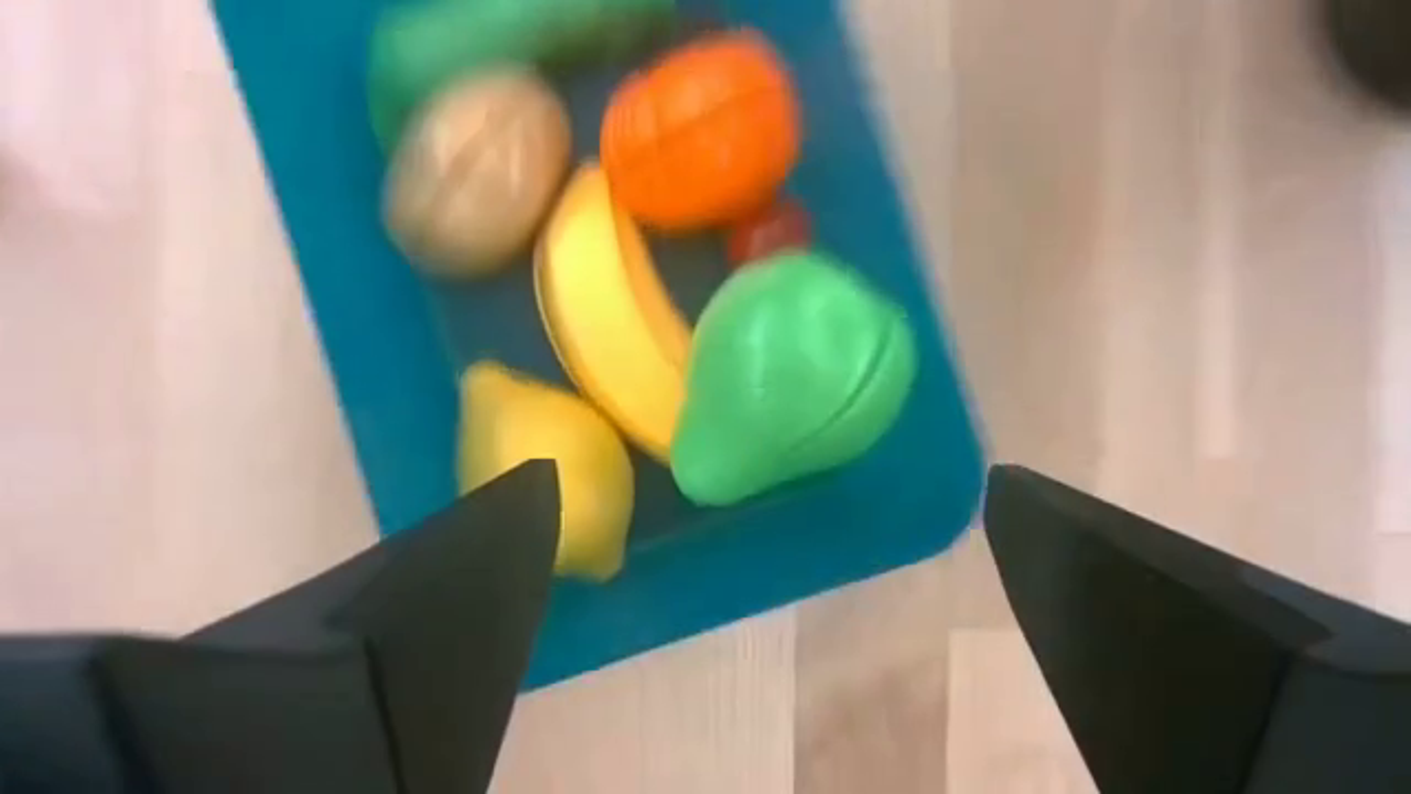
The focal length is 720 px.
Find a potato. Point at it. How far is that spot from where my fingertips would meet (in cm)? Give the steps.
Where the fingertips would meet: pixel (772, 517), depth: about 10.9 cm
Potato: pixel (477, 168), depth: about 17.5 cm
Forward = object depth - fingertip depth = 17.5 - 10.9 = 6.6 cm
Right of the fingertips: about -6.5 cm
Down from the fingertips: about -7.3 cm
Distance = sqrt(forward^2 + right^2 + down^2) = sqrt(6.6^2 + (-6.5)^2 + (-7.3)^2) = 11.8 cm
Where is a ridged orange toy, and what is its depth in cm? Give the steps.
Location: (702, 122)
Edges: (609, 175), (795, 95)
Size in the image = sqrt((795 - 609)^2 + (175 - 95)^2) = 202 px
Actual size: about 5.0 cm
Depth = focal length * actual size / size in the image = 720 * 5.0 / 202 = 17.8 cm
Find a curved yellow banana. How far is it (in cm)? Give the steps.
Location: (620, 331)
Edges: (556, 348), (664, 292)
Size in the image = sqrt((664 - 556)^2 + (348 - 292)^2) = 122 px
Actual size: about 3.2 cm
Depth = focal length * actual size / size in the image = 720 * 3.2 / 122 = 18.9 cm
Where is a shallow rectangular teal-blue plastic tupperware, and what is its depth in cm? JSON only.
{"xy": [722, 563], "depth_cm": 19.6}
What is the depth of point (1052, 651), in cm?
9.1
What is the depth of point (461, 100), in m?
0.173
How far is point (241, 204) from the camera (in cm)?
21.1
